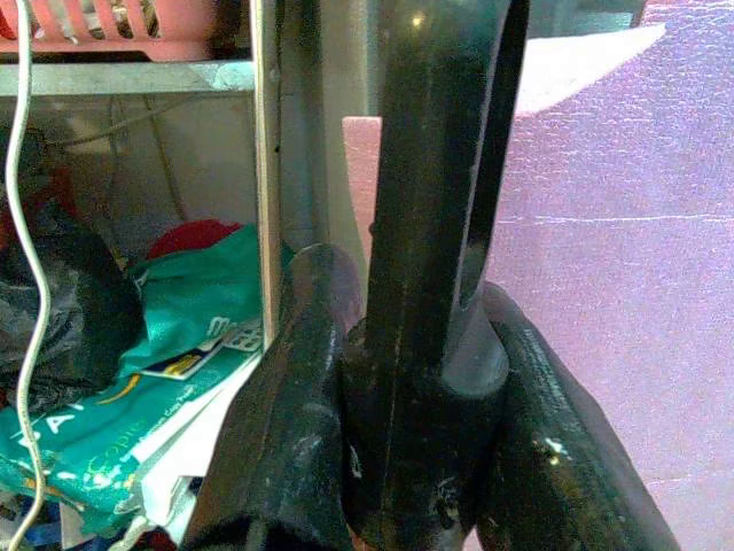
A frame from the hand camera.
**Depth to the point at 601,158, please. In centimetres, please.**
18.8

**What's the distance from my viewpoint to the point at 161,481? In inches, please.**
17.0

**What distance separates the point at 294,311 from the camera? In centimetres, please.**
7.4

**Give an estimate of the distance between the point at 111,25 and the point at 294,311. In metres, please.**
0.368

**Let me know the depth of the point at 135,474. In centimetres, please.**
42.6

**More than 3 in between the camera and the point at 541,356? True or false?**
false

